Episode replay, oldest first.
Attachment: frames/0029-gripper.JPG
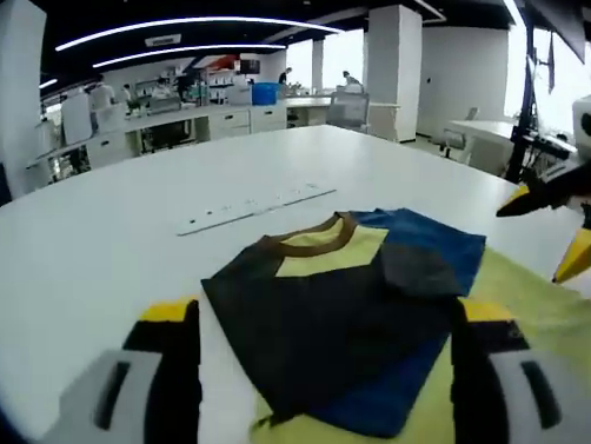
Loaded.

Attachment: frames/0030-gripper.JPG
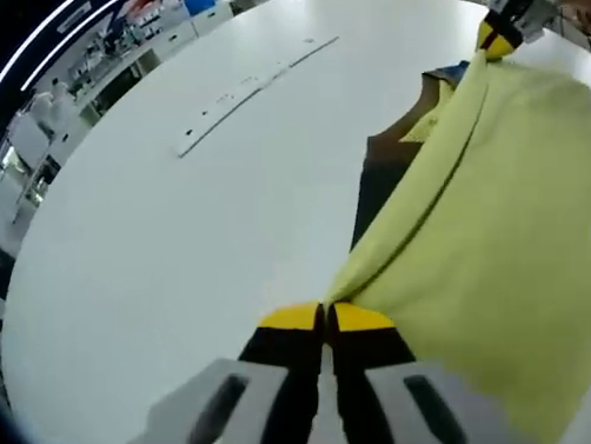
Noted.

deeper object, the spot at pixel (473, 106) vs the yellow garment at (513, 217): spot at pixel (473, 106)
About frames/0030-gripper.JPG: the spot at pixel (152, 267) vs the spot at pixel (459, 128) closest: spot at pixel (459, 128)
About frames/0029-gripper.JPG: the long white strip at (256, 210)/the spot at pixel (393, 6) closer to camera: long white strip at (256, 210)
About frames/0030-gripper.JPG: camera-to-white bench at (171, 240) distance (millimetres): 196
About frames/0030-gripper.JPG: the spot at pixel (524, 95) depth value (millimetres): 145
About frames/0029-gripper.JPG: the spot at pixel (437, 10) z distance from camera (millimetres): 2623
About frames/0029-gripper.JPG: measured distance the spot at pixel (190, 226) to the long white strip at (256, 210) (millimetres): 111
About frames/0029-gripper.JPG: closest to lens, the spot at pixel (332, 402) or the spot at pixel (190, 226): spot at pixel (332, 402)
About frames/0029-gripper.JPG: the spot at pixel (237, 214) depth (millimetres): 389
